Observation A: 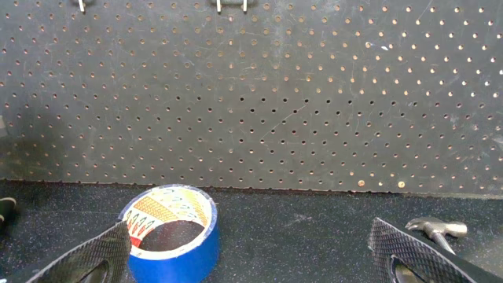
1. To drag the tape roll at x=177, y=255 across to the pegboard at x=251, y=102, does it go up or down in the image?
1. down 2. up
2.
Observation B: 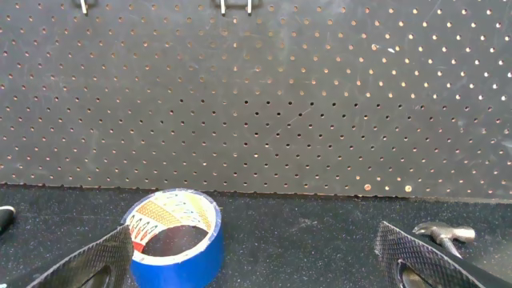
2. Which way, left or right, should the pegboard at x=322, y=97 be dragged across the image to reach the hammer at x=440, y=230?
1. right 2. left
1.
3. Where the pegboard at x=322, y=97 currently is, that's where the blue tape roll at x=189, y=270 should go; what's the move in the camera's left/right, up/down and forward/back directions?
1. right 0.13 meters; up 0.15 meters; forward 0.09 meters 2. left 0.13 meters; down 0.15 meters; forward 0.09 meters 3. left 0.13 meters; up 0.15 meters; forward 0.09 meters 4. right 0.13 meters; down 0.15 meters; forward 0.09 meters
1.
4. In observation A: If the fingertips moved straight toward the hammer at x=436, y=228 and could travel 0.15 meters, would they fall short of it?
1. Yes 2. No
1.
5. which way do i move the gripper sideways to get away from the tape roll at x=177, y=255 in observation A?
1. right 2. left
1.
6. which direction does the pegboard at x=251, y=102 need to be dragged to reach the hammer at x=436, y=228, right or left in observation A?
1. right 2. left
1.
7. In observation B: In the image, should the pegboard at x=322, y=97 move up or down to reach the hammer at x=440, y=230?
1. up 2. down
2.
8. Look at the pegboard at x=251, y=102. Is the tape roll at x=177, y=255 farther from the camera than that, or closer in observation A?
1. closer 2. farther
1.
